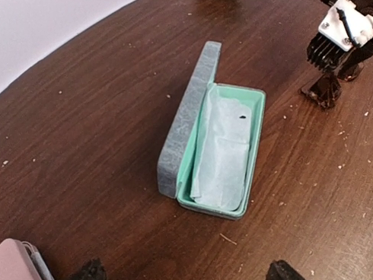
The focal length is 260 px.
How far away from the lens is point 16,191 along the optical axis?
0.900ft

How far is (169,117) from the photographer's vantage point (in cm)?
31.4

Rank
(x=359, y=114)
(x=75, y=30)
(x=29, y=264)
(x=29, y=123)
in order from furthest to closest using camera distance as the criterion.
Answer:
(x=75, y=30)
(x=29, y=123)
(x=359, y=114)
(x=29, y=264)

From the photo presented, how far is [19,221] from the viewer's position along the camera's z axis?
250 millimetres

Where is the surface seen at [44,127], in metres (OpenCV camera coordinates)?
(-0.203, -0.017, 0.329)

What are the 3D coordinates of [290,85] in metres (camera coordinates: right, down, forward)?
(0.143, -0.076, 0.328)

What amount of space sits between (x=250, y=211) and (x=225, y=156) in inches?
2.54

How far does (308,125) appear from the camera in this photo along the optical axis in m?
0.288

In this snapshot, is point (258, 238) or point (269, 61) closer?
point (258, 238)

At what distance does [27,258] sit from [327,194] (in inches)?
12.12

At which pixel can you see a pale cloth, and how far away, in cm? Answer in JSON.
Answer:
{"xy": [227, 144], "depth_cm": 27.8}

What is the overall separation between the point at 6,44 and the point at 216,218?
472 mm

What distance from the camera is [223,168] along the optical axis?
0.262m

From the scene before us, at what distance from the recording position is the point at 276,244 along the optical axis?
21.7 centimetres

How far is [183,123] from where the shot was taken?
0.201 m

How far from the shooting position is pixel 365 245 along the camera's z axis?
0.657 feet

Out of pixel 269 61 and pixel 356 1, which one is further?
pixel 269 61

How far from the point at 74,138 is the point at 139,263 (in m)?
0.180
